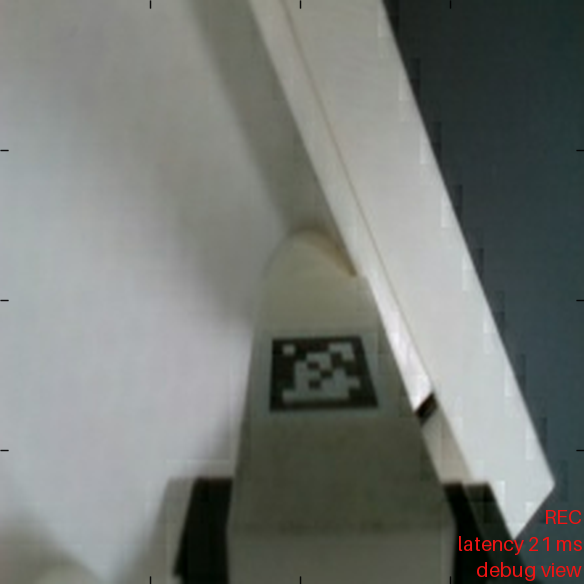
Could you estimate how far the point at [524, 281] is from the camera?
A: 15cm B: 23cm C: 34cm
A
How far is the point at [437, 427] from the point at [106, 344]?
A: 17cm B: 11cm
B
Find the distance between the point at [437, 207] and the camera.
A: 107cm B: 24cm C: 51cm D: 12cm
D
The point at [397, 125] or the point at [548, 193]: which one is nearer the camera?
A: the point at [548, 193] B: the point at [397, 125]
B
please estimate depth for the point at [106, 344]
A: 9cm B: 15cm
B
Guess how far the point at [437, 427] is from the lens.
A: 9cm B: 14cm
B
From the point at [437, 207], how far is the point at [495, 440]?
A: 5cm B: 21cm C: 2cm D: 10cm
A
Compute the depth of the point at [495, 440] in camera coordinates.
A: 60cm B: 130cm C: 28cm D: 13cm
D
